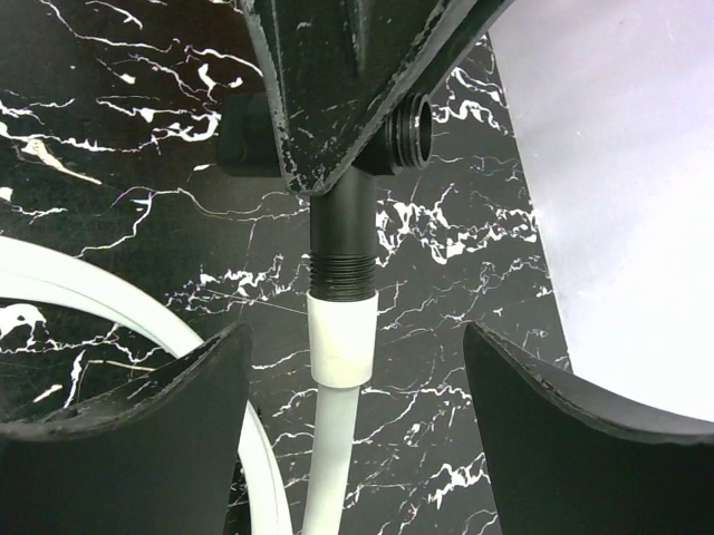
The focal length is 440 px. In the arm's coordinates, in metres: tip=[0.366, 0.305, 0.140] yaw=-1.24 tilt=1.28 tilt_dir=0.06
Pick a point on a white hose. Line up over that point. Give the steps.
White hose: at (38, 273)
Going straight down, the gripper lands at: (205, 359)
Offset right in the picture ≈ -0.084 m
Offset up in the picture ≈ 0.028 m
Picture right, in the arm's axes = (cos(yaw), sin(yaw)) = (cos(-1.24), sin(-1.24)) = (0.325, -0.946)
Picture up, in the arm's axes = (-sin(yaw), cos(yaw)) = (0.946, 0.325)
Move = offset right · picture right + offset up · picture up = -0.084 · (0.325, -0.946) + 0.028 · (0.946, 0.325) = (-0.001, 0.089) m
Goal = tip + move = (0.366, 0.305) + (-0.001, 0.089) = (0.365, 0.394) m
Distance to move = √((-0.001)² + 0.089²) = 0.089 m
Lined up to begin with (within 0.02 m)? 0.089 ≥ 0.02, so no
